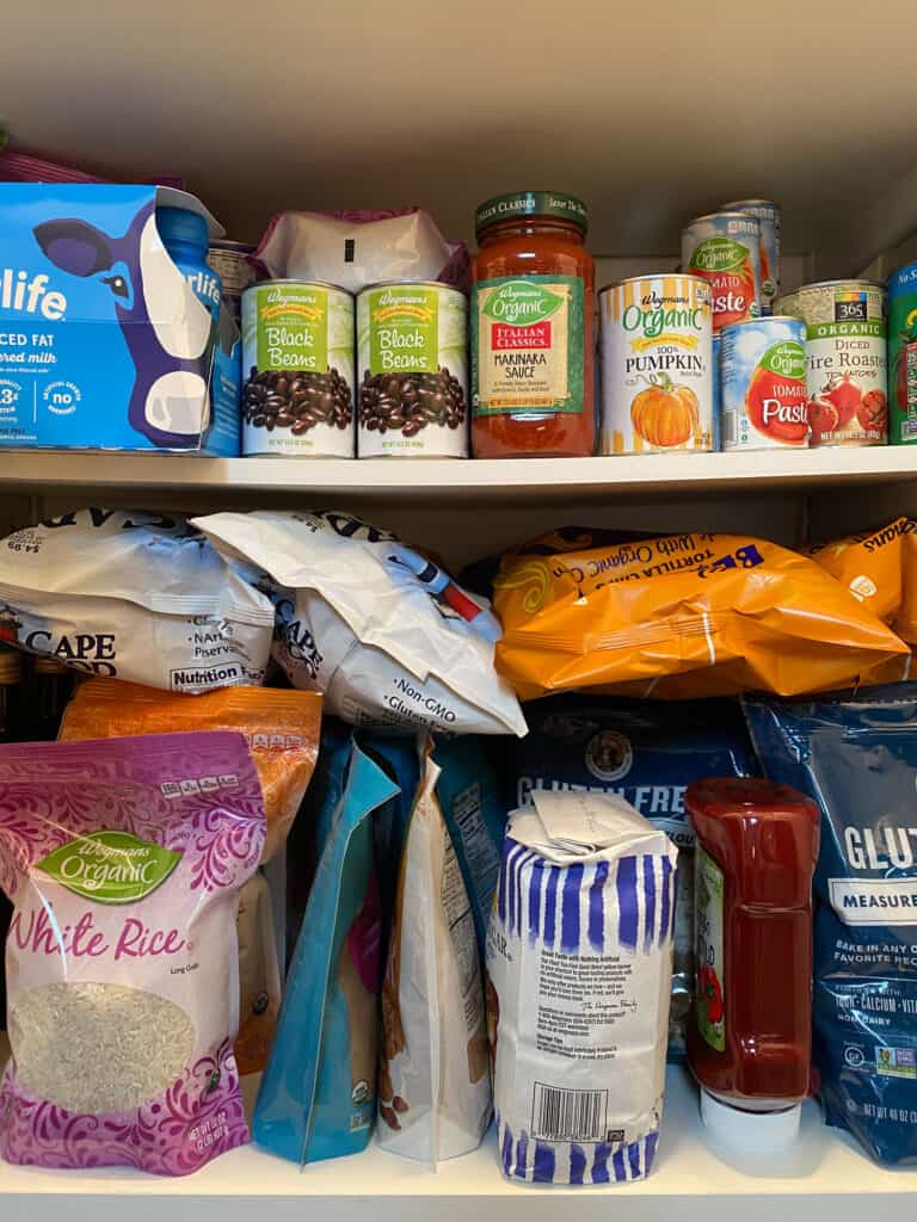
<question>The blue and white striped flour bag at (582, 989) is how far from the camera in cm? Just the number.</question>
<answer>71.5</answer>
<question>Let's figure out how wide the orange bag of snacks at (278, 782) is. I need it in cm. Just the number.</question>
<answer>15.6</answer>
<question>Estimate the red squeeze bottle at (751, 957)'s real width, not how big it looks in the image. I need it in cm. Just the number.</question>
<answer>6.4</answer>
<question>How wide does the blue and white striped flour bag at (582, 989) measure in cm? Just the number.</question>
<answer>10.1</answer>
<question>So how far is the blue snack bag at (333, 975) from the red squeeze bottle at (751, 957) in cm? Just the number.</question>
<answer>24.5</answer>
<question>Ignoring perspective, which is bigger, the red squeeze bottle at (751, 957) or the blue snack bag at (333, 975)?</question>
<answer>blue snack bag</answer>
